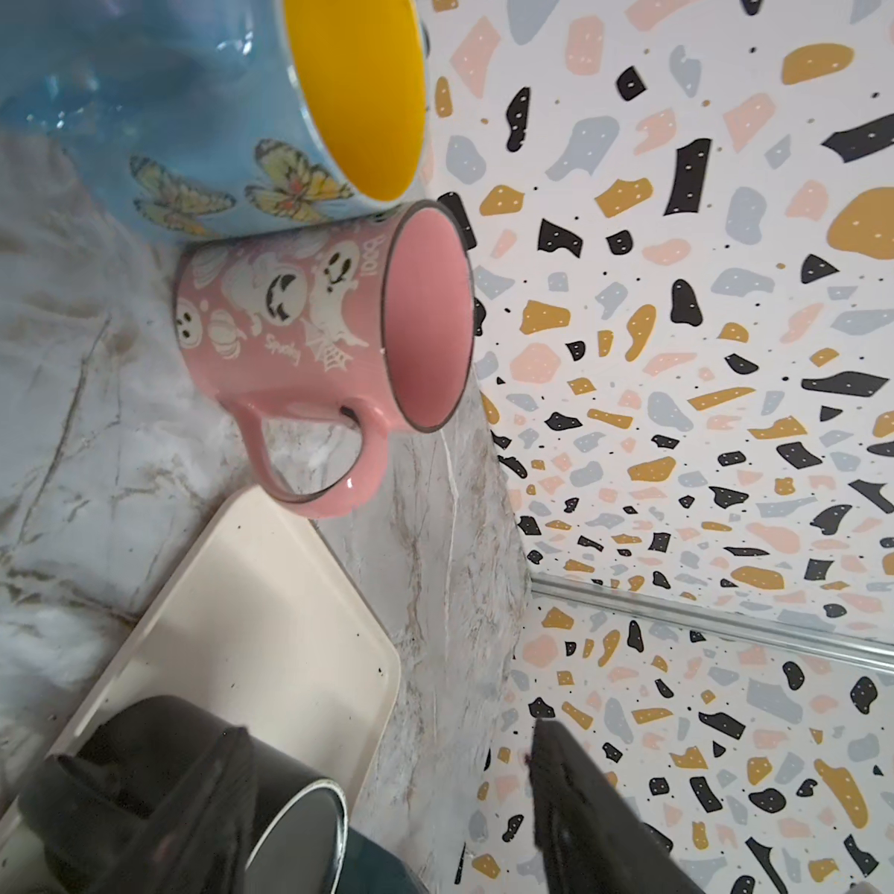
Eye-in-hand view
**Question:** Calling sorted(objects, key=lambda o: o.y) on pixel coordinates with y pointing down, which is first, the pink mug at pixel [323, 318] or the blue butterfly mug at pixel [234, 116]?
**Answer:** the blue butterfly mug

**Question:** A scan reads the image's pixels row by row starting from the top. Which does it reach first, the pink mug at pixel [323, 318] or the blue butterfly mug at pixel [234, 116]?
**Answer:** the blue butterfly mug

